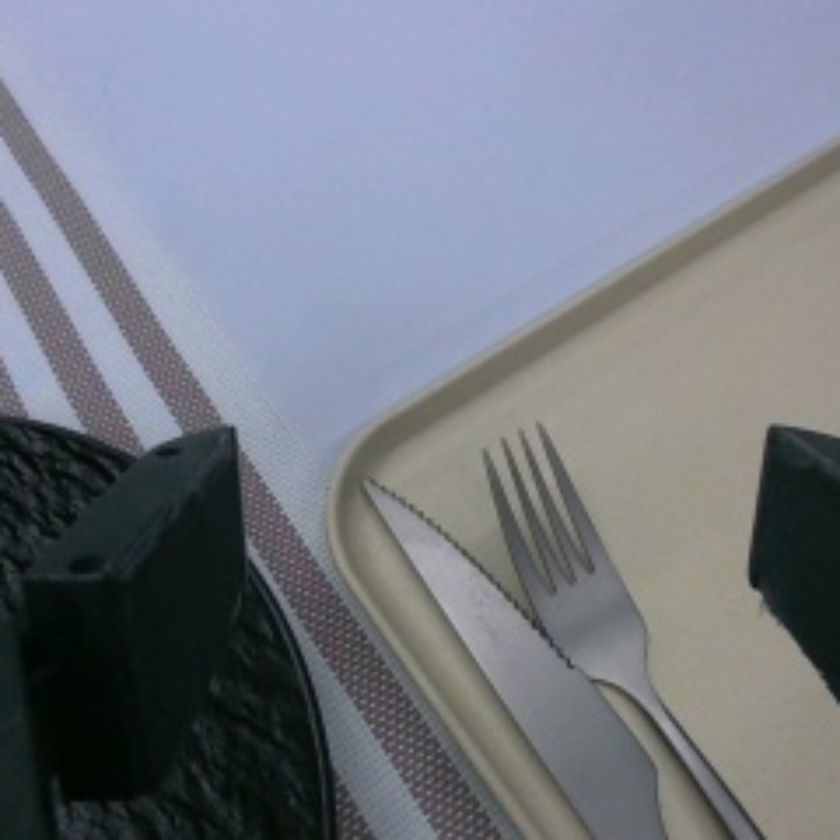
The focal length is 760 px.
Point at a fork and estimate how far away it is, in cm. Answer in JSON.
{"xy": [582, 603], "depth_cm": 19.3}
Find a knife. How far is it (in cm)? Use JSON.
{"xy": [600, 764], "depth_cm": 17.3}
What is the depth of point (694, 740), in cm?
17.7
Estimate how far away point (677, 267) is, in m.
0.251
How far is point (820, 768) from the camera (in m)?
0.174
